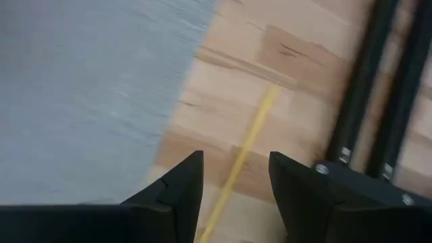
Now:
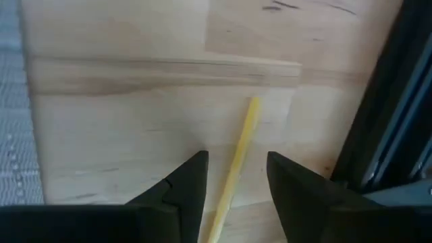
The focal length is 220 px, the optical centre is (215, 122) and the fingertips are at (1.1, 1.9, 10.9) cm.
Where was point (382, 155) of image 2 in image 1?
[349, 145]
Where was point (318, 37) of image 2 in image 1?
[308, 72]
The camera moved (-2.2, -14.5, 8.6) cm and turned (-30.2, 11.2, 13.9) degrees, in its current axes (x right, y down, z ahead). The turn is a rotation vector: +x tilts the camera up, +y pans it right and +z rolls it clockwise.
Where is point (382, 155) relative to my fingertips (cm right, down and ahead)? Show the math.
In image 1: (349, 145)
Lens distortion: small
With the camera's turn undone = (349, 145) rotated by (30.2, -11.2, -13.9) degrees = (295, -3)
Shift in y = -3 - 155 = -158 px
Pixels from centre = -3 - 122 = -125 px
Depth = (focal length * move down - pixels from centre * move ahead) / shift = (220 * (-14.5) - (-125) * 8.6) / (-158) = (-3190 - (-1075)) / (-158) = -2115 / (-158) = 13.4 cm
Right of the camera = (x - centre x) * depth / focal length = (382 - 215) * 13.4 / 220 = 10.2 cm
Down from the camera = (y - centre y) * depth / focal length = (155 - 122) * 13.4 / 220 = 2.0 cm
From the fingertips = (right, down, depth) - fingertips = (10.2, 2.0, 13.4) - (1.1, 1.9, 10.9) = (9.1, 0.1, 2.5) cm
Would closing now pinch that exact spot? no
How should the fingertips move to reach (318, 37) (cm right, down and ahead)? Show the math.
In image 1: (308, 72)
Lens distortion: small
With the camera's turn undone = (308, 72) rotated by (30.2, -11.2, -13.9) degrees = (248, -98)
Shift in y = -98 - 37 = -135 px
Pixels from centre = -98 - 122 = -220 px
Depth = (focal length * move down - pixels from centre * move ahead) / shift = (220 * (-14.5) - (-220) * 8.6) / (-135) = (-3190 - (-1892)) / (-135) = -1298 / (-135) = 9.6 cm
Right of the camera = (x - centre x) * depth / focal length = (318 - 215) * 9.6 / 220 = 4.5 cm
Down from the camera = (y - centre y) * depth / focal length = (37 - 122) * 9.6 / 220 = -3.7 cm
From the fingertips = (right, down, depth) - fingertips = (4.5, -3.7, 9.6) - (1.1, 1.9, 10.9) = (3.4, -5.6, -1.3) cm
Would closing now pinch that exact spot? no
